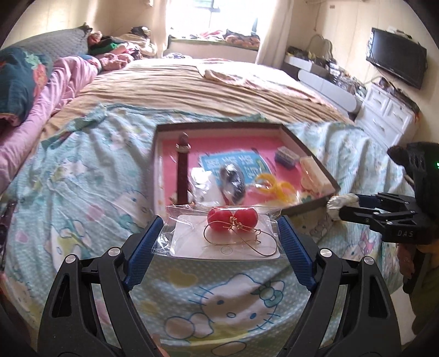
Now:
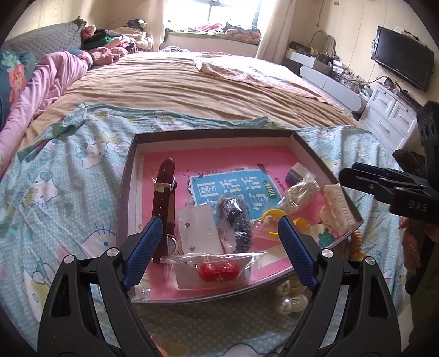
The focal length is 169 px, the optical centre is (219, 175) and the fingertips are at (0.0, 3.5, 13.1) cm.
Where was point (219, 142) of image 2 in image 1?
[221, 132]
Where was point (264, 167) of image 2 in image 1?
[257, 150]
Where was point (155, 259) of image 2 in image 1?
[175, 204]
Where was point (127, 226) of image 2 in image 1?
[153, 187]
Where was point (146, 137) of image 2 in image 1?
[164, 127]
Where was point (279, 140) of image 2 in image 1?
[270, 131]
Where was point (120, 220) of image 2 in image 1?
[148, 183]
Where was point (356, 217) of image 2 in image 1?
[335, 186]
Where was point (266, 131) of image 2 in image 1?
[259, 124]
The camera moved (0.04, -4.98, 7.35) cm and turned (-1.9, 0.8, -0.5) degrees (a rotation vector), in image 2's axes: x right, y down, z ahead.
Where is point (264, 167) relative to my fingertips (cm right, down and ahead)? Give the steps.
In image 1: (257, 150)
Lens distortion: small
Corrected for the turn = (257, 150) rotated by (1.9, -0.8, 0.5) degrees = (255, 145)
Shift in y = 145 - 167 = -22 px
Pixels from centre = 145 - 175 = -30 px
Depth = (focal length * move down - pixels from centre * move ahead) / shift = (169 * (-4.98) - (-30) * 7.35) / (-22) = (-841.62 - (-220.5)) / (-22) = -621.12 / (-22) = 28.2 cm
Right of the camera ~ 7.8 cm
Down from the camera ~ -1.3 cm
From the fingertips = (right, down, depth) - fingertips = (7.8, -1.3, 28.2) - (0.0, 3.5, 13.1) = (7.8, -4.8, 15.1) cm
Between the fingers? no
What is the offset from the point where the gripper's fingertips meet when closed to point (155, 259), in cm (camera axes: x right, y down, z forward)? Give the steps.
In image 1: (175, 204)
Lens distortion: too large to triangulate
Estimated depth ~ 13.4 cm
Right of the camera ~ -5.8 cm
Down from the camera ~ 7.7 cm
From the fingertips = (right, down, depth) - fingertips = (-5.8, 7.7, 13.4) - (0.0, 3.5, 13.1) = (-5.8, 4.2, 0.3) cm
Between the fingers? no
